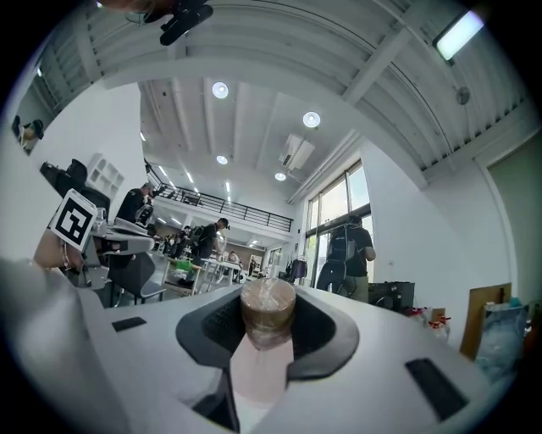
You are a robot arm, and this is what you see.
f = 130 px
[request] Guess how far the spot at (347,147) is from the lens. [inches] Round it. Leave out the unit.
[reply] 145
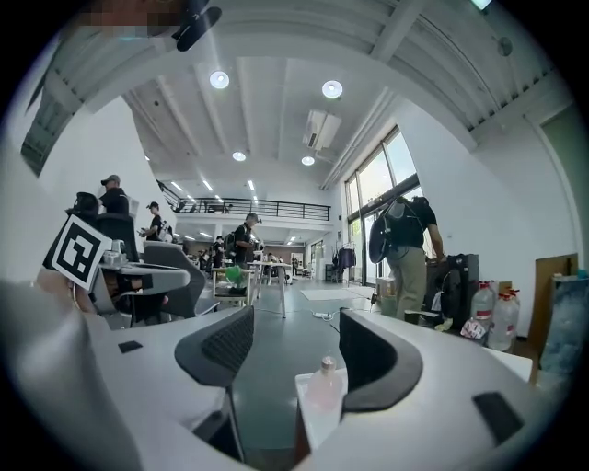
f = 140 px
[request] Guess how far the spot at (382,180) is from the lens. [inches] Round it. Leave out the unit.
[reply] 152
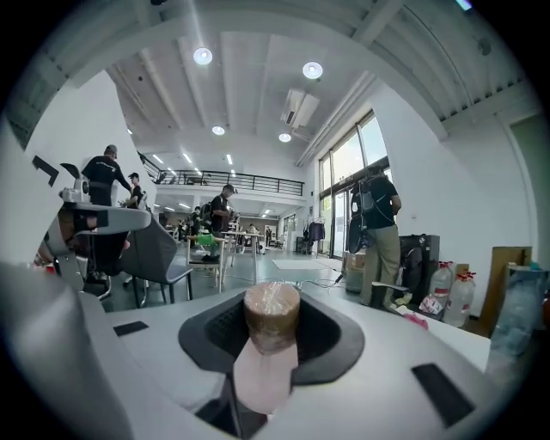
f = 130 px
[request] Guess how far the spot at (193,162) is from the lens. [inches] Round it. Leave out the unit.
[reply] 236
